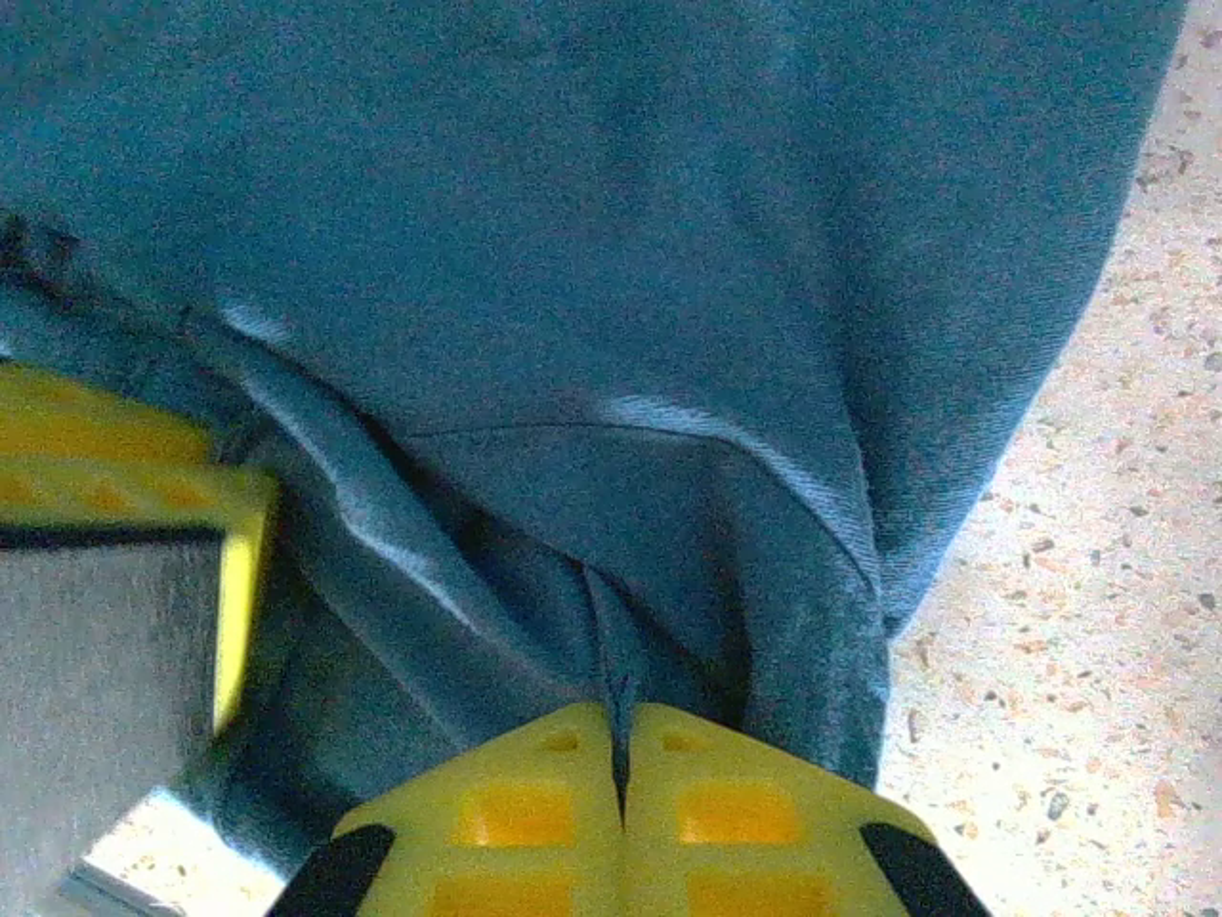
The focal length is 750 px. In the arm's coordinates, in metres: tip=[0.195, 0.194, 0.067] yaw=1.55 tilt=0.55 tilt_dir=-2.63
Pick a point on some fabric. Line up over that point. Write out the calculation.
Fabric: at (634, 325)
Spot straight below the gripper: (677, 681)
Offset right in the image ≈ -0.007 m
Offset up in the image ≈ 0.059 m
Image right, in the arm's axes = (cos(yaw), sin(yaw)) = (cos(1.55), sin(1.55)) = (0.021, 1.000)
Image up, in the arm's axes = (-sin(yaw), cos(yaw)) = (-1.000, 0.021)
Move = offset right × image right + offset up × image up = -0.007 × (0.021, 1.000) + 0.059 × (-1.000, 0.021) = (-0.059, -0.006) m
Goal = tip + move = (0.195, 0.194) + (-0.059, -0.006) = (0.136, 0.188) m
Distance to move = √((-0.059)² + (-0.006)²) = 0.059 m
Lined up already (within 0.02 m)? 0.059 ≥ 0.02, so no
